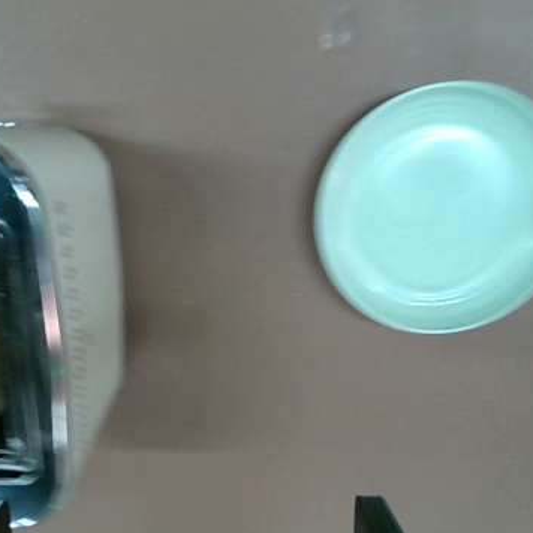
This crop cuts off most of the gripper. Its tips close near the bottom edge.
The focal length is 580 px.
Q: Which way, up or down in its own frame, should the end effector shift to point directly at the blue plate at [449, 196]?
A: up
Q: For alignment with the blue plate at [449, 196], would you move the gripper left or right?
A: right
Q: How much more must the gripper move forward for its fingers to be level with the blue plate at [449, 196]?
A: approximately 31.4 centimetres
